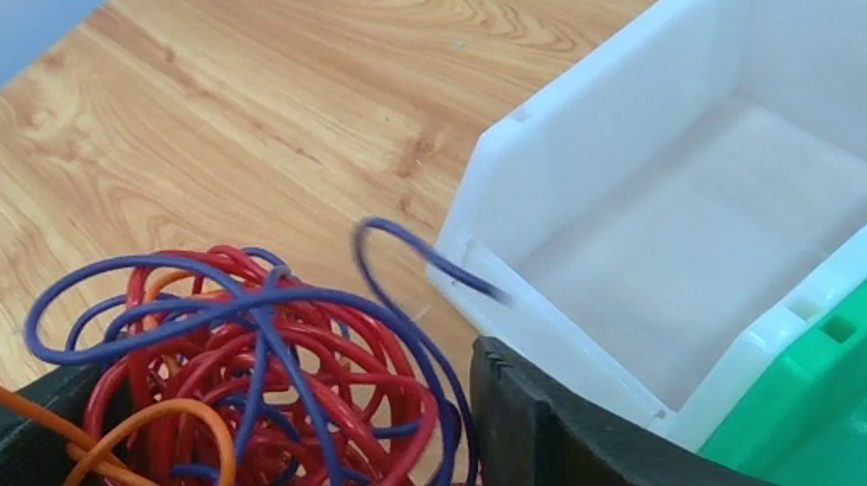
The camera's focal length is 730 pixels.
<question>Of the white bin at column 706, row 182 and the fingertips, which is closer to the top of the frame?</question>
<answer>the white bin at column 706, row 182</answer>
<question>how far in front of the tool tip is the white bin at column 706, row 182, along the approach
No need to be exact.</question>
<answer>15 centimetres</answer>
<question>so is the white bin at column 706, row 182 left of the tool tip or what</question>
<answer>no</answer>
